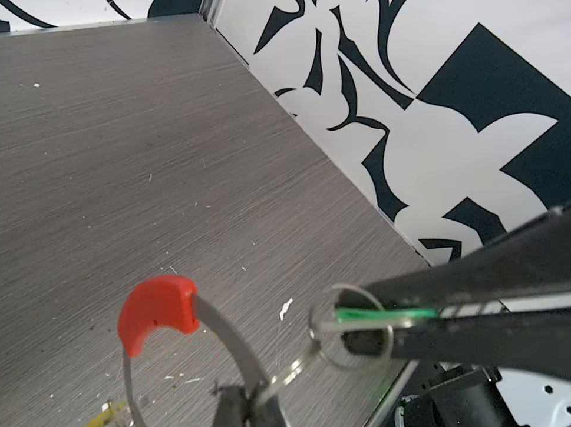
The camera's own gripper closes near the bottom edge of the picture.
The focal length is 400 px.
What's the straight-line gap from fingertip to the yellow tag at (101, 420)? Answer in mm. No need to be exact.
=> about 338 mm
